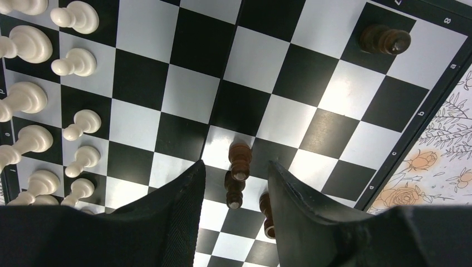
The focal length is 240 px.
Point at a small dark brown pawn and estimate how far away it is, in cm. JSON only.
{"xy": [384, 40], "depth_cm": 11.8}
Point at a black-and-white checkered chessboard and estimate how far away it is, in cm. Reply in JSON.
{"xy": [214, 76], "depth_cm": 14.6}
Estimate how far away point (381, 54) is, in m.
0.14
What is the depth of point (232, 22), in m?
0.13
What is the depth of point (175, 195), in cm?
8.9
